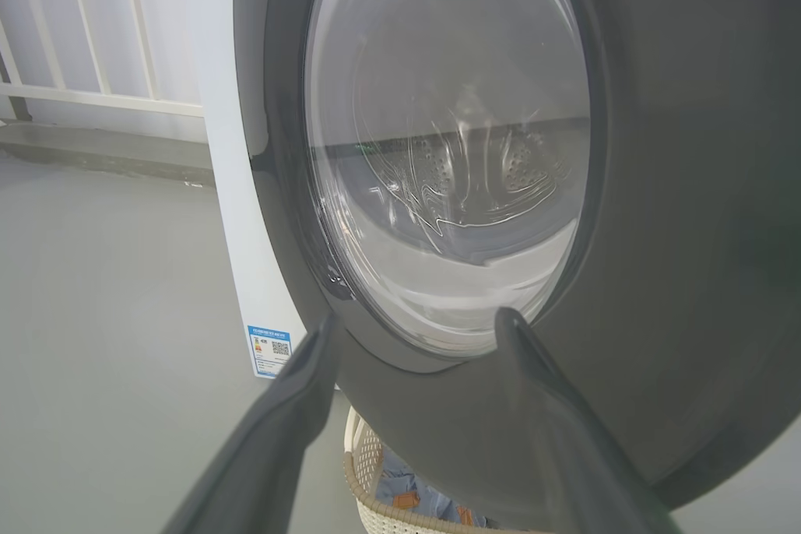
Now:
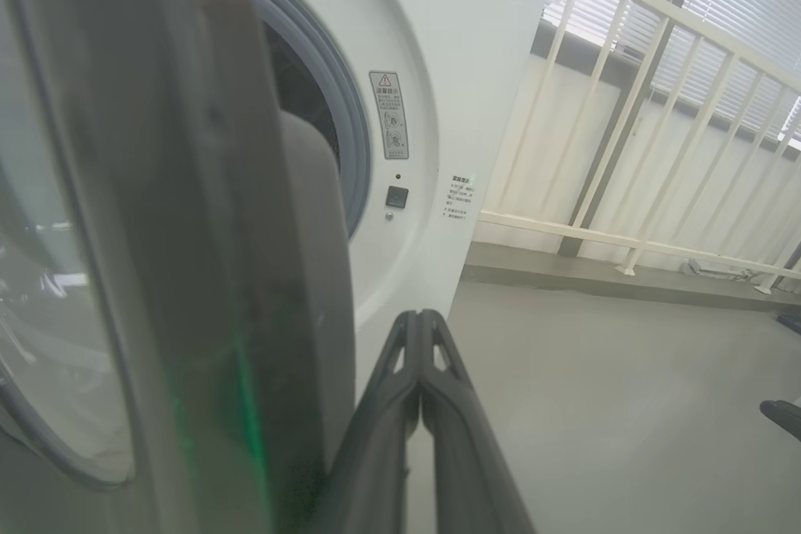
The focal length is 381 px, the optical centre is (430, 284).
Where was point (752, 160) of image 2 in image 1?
out of view
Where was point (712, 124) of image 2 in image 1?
out of view
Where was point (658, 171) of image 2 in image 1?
out of view
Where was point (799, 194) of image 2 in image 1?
out of view
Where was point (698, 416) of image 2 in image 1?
out of view
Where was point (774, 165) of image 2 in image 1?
out of view
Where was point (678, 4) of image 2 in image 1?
out of view
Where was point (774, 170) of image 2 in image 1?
out of view
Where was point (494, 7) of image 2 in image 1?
out of view
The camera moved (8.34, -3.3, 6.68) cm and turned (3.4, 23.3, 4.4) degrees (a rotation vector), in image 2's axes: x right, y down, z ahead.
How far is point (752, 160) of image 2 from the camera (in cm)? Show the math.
In image 1: out of view, so can't triangulate
Depth by eye ≈ 156.8 cm
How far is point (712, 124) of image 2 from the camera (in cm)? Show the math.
In image 1: out of view, so can't triangulate
Depth by eye ≈ 143.9 cm
